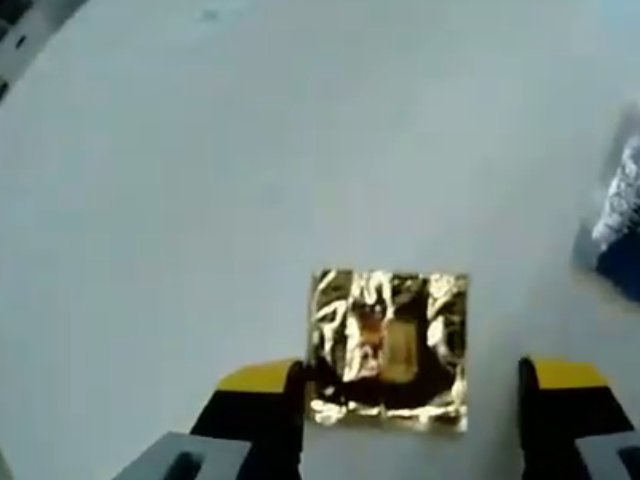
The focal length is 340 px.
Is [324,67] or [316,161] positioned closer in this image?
[316,161]

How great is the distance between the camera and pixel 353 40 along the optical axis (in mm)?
187

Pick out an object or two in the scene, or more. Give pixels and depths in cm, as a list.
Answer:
- round white tabletop (256, 83): 19.1 cm

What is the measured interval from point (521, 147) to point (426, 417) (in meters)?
0.130

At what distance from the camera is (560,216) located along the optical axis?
4.81 inches

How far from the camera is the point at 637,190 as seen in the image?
11.1 cm

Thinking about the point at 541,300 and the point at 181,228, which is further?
the point at 181,228

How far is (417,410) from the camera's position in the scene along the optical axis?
0.114 metres

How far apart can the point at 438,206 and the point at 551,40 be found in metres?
0.155

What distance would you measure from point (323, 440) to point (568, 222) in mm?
141

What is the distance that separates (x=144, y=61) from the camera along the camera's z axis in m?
0.242

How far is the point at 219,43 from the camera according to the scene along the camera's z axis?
0.721 feet

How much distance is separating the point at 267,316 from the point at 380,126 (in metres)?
0.104

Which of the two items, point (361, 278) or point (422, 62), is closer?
point (361, 278)

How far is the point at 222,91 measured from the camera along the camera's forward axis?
196 millimetres

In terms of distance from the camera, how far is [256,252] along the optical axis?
5.96 inches

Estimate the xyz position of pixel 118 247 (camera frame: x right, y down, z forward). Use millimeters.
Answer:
(-120, 6, 174)

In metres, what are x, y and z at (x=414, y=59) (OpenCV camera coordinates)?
(0.051, -0.105, 0.171)
